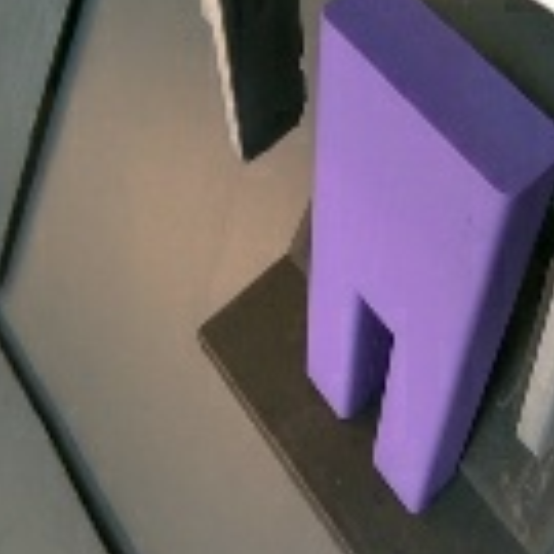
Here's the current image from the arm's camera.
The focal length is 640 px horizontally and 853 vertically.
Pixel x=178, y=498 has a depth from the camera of 29 centimeters.
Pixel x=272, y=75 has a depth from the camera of 16 centimeters.
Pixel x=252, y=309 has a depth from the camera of 23 centimeters.
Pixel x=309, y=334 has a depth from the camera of 20 centimeters.
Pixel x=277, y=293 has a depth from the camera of 23 centimeters.
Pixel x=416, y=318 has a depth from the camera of 15 centimeters.
